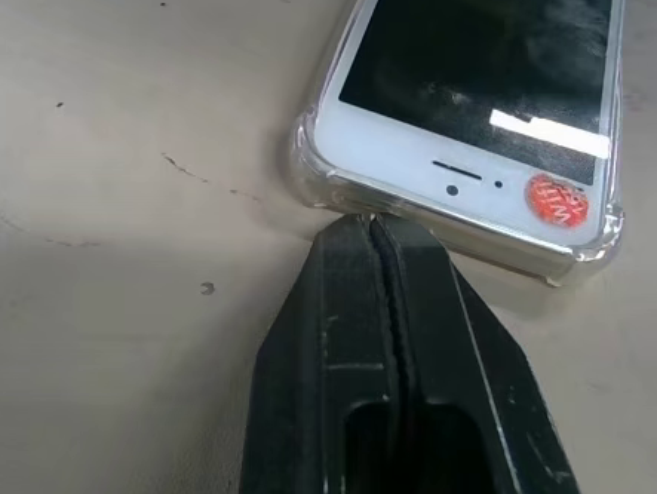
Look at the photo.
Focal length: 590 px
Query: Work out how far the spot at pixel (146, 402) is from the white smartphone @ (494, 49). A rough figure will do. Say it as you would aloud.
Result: nine centimetres
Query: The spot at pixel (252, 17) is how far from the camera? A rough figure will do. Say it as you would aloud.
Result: twelve centimetres
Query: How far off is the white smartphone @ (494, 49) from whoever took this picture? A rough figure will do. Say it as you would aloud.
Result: twelve centimetres
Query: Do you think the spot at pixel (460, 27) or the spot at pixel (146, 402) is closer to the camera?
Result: the spot at pixel (146, 402)
